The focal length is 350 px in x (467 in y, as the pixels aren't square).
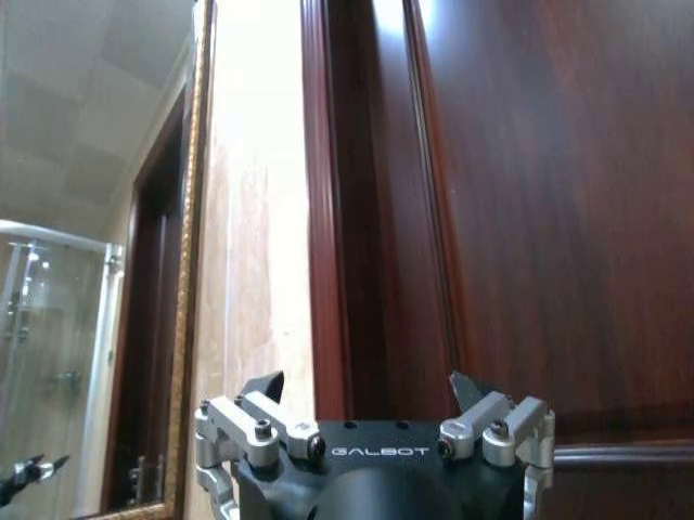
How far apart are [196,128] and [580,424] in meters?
0.993

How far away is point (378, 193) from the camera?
2.392 feet

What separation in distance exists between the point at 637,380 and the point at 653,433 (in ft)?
0.135

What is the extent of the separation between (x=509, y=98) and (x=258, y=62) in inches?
29.99

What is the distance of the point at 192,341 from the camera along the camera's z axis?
0.845 metres

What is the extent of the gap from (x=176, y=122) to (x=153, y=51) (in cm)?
27.2

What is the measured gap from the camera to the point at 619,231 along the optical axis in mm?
416

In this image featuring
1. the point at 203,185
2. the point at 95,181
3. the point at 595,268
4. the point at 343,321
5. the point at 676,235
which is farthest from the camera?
the point at 95,181

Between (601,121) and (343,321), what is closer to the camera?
(601,121)

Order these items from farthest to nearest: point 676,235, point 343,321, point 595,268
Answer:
1. point 343,321
2. point 595,268
3. point 676,235

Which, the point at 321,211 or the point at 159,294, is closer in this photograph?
the point at 321,211

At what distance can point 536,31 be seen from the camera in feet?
1.744

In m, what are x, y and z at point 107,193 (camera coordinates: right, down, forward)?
(-1.370, -0.301, 1.971)

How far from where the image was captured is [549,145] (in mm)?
492

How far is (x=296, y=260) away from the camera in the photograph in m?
0.742

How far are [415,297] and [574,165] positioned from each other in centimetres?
27.9

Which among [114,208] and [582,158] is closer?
[582,158]

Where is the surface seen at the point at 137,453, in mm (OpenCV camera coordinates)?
(-941, 625, 1538)

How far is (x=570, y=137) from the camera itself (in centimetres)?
47.3

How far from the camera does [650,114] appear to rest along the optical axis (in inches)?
16.18

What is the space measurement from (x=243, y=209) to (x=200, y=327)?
26.3 centimetres

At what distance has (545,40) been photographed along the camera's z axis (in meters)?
0.518

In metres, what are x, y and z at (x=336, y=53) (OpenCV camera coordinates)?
(-0.031, -0.347, 0.769)
